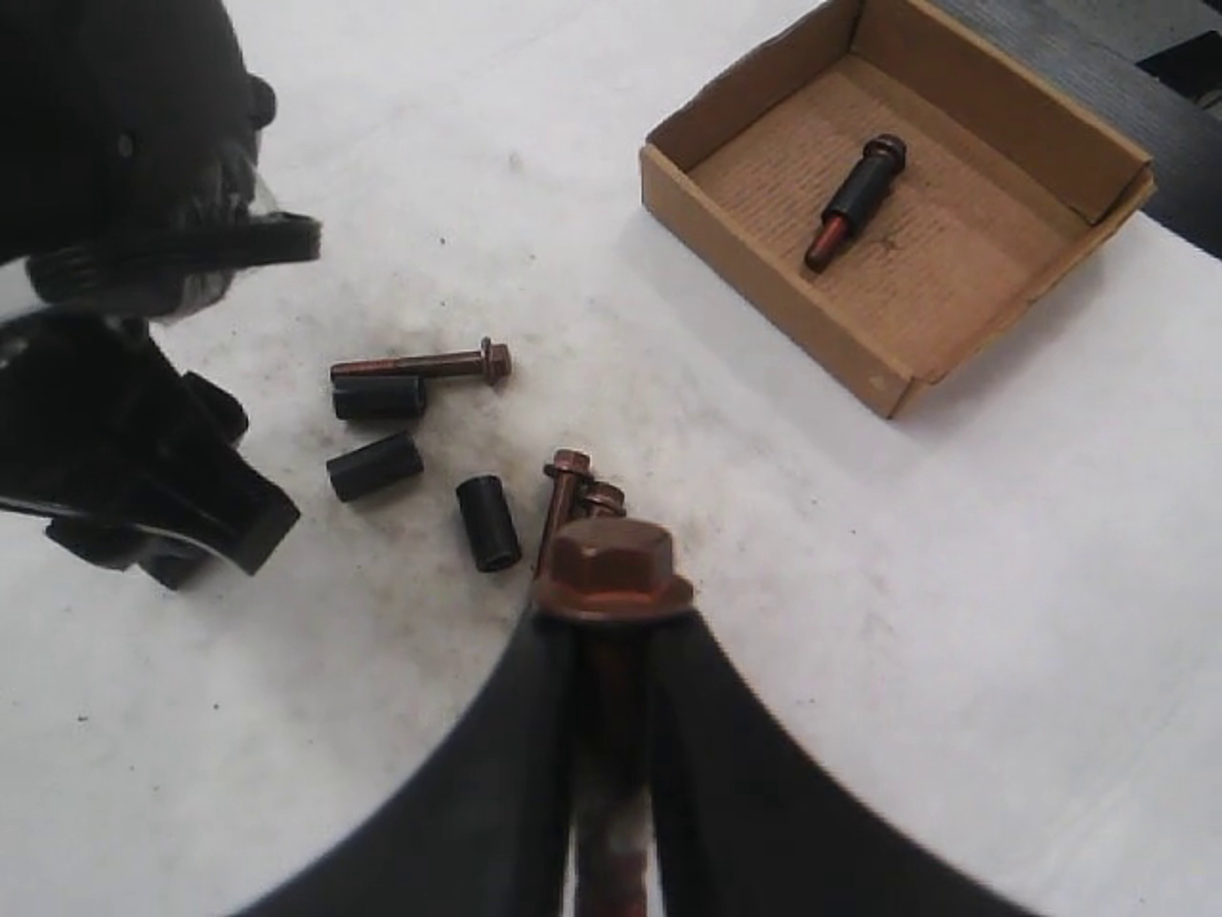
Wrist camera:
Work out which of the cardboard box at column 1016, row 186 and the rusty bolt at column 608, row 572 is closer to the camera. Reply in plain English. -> Comparing how far the cardboard box at column 1016, row 186 and the rusty bolt at column 608, row 572 are from the camera, the nearer is the rusty bolt.
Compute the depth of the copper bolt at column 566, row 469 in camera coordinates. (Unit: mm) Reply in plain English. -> The copper bolt at column 566, row 469 is at a depth of 363mm.
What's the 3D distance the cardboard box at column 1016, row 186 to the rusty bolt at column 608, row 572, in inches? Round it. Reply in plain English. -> The real-world distance between the cardboard box at column 1016, row 186 and the rusty bolt at column 608, row 572 is approximately 16in.
